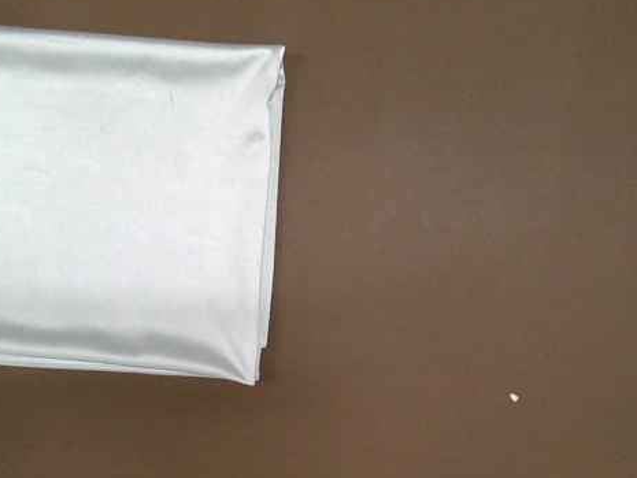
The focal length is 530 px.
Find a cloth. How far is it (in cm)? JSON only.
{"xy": [76, 185], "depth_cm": 55.8}
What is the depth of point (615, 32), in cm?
54.6
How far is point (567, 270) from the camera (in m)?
0.576
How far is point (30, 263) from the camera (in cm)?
56.5
